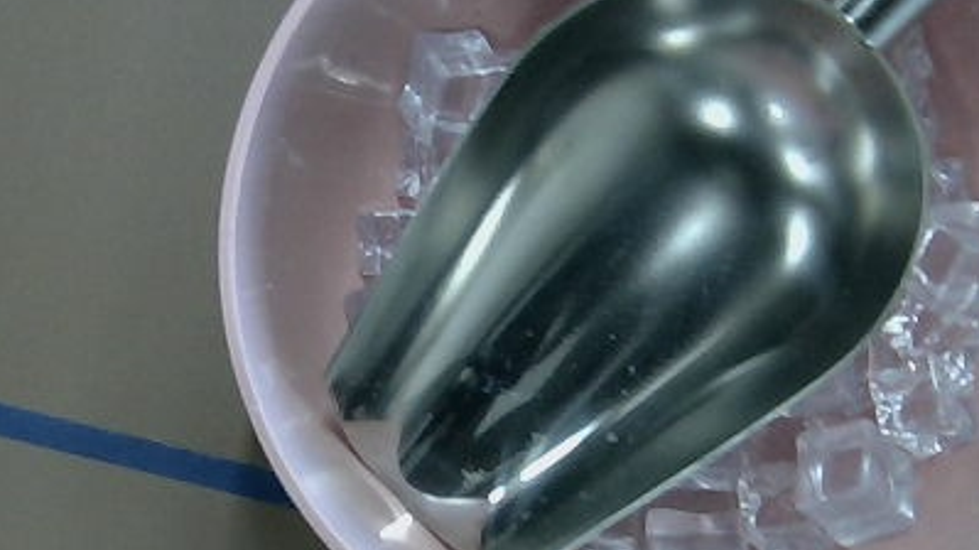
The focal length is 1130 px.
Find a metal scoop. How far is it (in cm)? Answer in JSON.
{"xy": [671, 227], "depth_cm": 25.8}
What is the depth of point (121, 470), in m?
0.352
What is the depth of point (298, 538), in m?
0.347
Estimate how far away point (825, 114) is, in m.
0.246
